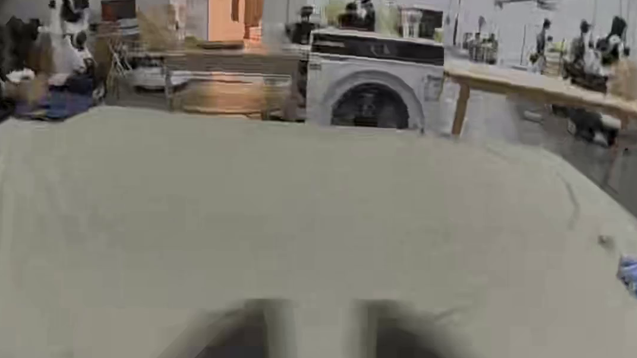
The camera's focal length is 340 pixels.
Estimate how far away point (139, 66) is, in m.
3.688
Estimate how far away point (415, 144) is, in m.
0.923
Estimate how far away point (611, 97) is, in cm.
148.9
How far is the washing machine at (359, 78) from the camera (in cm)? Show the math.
Physical size ≈ 58.0 cm
Edges: (307, 75), (443, 83)
Size in the image = sqrt((443 - 307)^2 + (83 - 75)^2) = 136 px
Distance from the camera = focal length * physical size / size in the image = 340 * 58.0 / 136 = 145.0 cm
